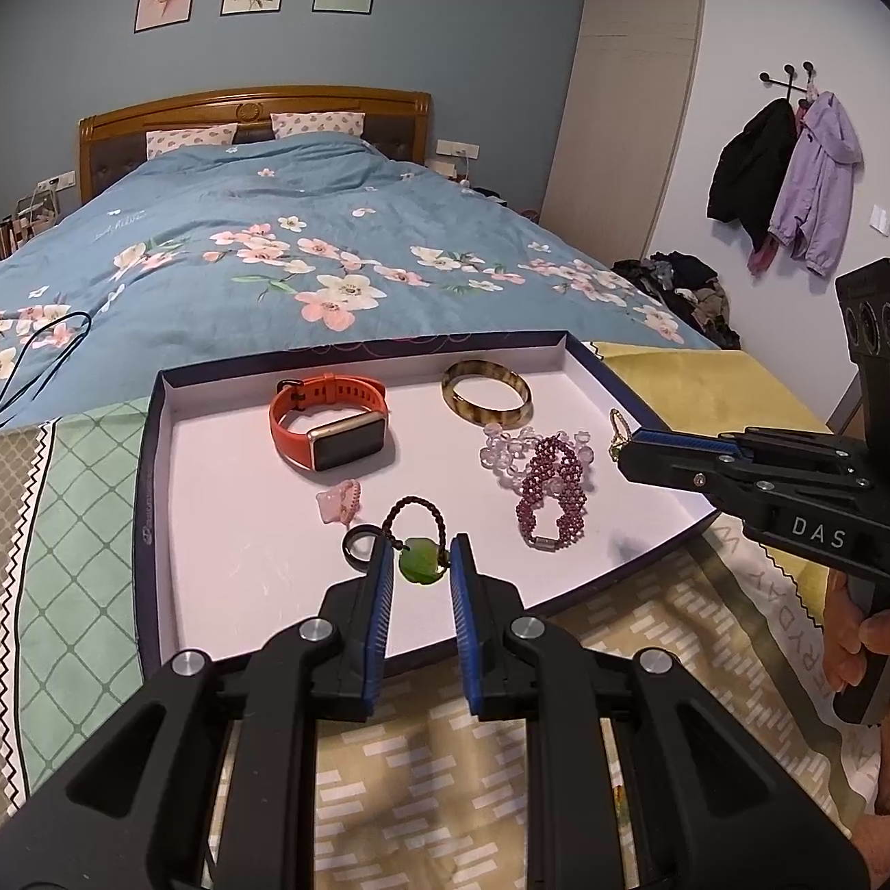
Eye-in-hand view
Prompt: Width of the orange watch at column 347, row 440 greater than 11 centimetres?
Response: no

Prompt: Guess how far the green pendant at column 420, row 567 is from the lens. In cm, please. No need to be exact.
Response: 13 centimetres

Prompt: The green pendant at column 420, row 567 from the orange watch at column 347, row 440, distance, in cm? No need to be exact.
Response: 10 centimetres

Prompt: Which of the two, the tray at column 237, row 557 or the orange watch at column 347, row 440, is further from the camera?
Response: the orange watch

